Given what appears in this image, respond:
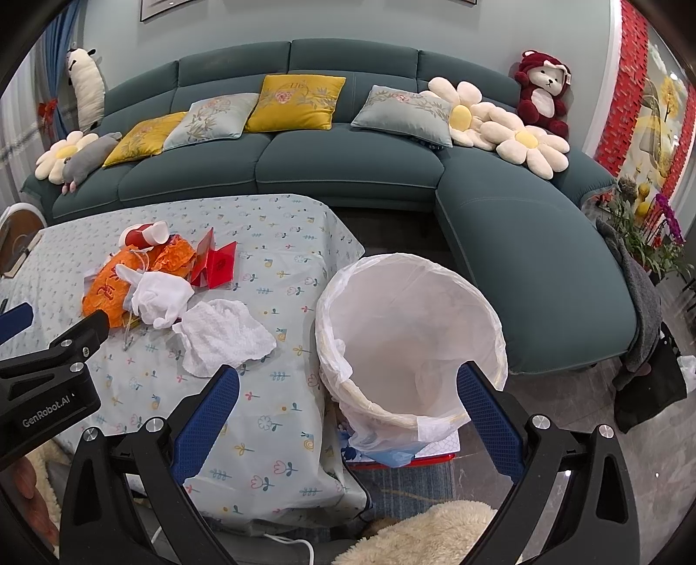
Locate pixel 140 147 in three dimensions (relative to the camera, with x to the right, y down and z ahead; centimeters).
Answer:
(-100.0, -69.5, 85.4)

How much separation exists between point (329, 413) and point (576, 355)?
1.817 ft

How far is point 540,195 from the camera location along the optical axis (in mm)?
784

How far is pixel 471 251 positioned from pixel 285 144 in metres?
0.77

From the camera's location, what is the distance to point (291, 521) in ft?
0.73

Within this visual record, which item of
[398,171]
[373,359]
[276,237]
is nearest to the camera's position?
[276,237]

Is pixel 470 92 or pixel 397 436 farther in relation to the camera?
pixel 470 92

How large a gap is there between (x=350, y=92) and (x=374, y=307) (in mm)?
1226

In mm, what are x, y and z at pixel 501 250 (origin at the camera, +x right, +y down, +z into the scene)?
(365, -100, 573)

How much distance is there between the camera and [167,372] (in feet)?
0.89

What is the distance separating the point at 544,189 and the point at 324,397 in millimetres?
1151

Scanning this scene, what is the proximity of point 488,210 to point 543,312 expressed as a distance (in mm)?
347

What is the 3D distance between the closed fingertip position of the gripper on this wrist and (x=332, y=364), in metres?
0.15

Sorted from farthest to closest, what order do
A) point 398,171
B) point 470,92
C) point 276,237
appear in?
1. point 470,92
2. point 398,171
3. point 276,237

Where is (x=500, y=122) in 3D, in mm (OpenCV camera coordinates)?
(791, -891, 1045)

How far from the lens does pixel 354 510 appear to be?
0.25 metres

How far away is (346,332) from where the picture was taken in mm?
455

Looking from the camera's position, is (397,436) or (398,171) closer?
(397,436)

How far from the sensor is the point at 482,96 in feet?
3.71

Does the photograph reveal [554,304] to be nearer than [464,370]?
No

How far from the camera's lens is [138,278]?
302mm

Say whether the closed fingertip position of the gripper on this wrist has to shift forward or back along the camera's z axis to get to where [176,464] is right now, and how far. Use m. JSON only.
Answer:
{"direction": "back", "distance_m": 0.074}

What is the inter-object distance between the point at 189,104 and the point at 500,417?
175.1cm

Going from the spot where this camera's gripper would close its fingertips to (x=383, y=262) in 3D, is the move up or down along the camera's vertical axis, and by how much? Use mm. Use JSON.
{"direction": "up", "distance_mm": 80}

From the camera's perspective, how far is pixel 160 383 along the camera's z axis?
0.26 metres

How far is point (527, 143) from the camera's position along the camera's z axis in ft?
3.28

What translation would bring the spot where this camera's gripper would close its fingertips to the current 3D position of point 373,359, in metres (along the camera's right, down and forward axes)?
(0.043, 0.092, 0.373)
